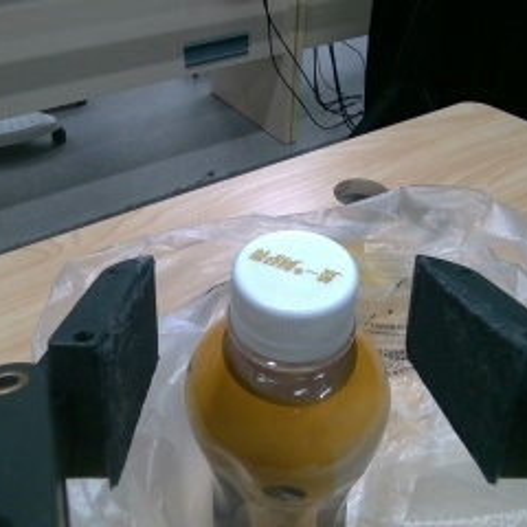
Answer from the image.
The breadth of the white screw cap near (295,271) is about 2.8 cm.
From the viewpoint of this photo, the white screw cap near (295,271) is 11.1 cm away.
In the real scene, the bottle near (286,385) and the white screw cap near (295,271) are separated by 2.8 cm, point to point.
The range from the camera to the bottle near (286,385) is 11.5 cm.
